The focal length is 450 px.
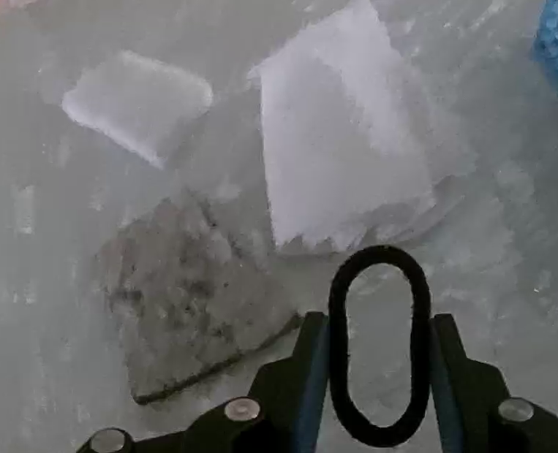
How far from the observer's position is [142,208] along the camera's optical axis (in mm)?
249

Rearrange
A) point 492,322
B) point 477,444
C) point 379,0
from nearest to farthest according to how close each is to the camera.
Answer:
point 477,444, point 492,322, point 379,0

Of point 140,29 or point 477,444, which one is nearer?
point 477,444

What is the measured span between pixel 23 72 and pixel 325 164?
277 mm

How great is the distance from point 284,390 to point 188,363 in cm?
12.9

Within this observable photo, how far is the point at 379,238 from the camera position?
21.5 cm

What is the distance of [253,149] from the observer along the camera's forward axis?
25.7 cm

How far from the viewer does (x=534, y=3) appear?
11.47 inches

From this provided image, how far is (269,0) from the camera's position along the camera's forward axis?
313mm

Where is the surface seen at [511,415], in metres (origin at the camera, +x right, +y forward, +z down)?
(0.039, 0.066, 0.034)

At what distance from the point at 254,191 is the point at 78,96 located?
5.52 inches

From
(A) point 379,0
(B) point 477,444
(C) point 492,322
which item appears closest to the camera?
(B) point 477,444

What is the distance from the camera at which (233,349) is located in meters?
0.204

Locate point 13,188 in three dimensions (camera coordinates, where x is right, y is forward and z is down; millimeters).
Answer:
(-185, 268, -23)

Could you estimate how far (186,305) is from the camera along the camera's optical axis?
215mm

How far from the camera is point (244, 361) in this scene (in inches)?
8.22

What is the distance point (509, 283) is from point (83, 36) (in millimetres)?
356

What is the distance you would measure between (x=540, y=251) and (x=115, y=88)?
10.73 inches

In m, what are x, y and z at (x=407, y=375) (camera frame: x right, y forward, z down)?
(0.058, 0.197, 0.071)

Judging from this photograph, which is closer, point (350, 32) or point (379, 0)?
point (350, 32)

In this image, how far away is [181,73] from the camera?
0.863 ft

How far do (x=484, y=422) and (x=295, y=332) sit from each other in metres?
0.144
